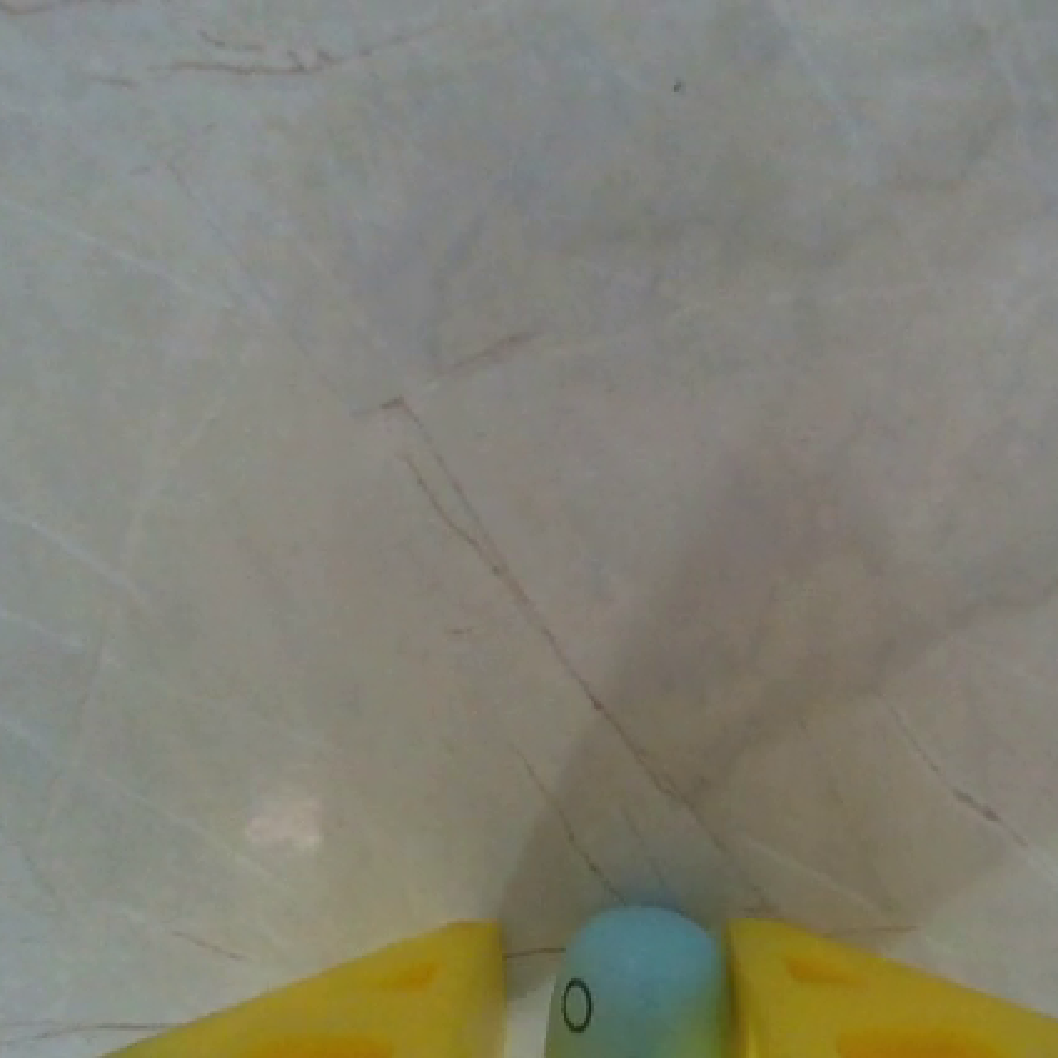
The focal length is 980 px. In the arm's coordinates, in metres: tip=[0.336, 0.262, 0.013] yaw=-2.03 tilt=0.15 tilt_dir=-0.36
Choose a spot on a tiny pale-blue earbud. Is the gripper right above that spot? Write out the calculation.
Tiny pale-blue earbud: pixel (637, 1034)
Spot straight below the gripper: (610, 972)
Offset right in the image ≈ 0.003 m
Offset up in the image ≈ 0.004 m
Image right, in the arm's axes = (cos(yaw), sin(yaw)) = (cos(-2.03), sin(-2.03)) = (-0.443, -0.896)
Image up, in the arm's axes = (-sin(yaw), cos(yaw)) = (0.896, -0.443)
Move = offset right · image right + offset up · image up = 0.003 · (-0.443, -0.896) + 0.004 · (0.896, -0.443) = (0.002, -0.004) m
Target = tip + move = (0.336, 0.262) + (0.002, -0.004) = (0.338, 0.258) m
Distance to move = √(0.002² + (-0.004)²) = 0.004 m
Lined up (within 0.02 m)? 0.004 < 0.02, so yes
